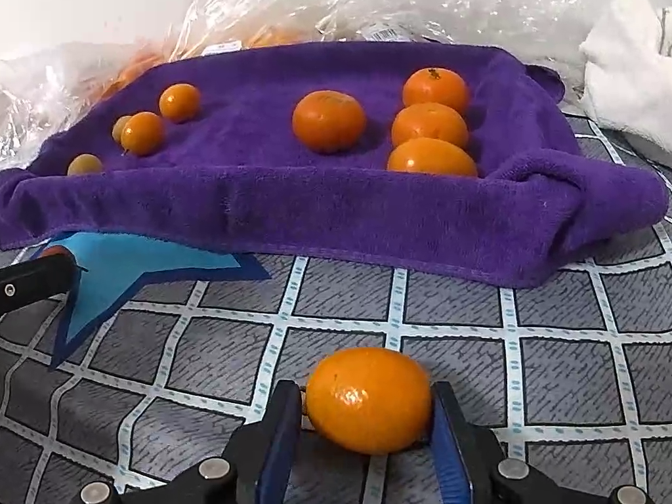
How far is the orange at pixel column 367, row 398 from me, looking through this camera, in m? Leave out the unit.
0.102
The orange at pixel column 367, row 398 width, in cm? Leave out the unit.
3.5
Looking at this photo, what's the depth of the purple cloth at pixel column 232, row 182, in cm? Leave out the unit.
16.1
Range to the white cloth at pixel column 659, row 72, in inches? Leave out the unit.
7.0
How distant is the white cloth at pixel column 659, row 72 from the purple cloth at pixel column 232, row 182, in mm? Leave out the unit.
264
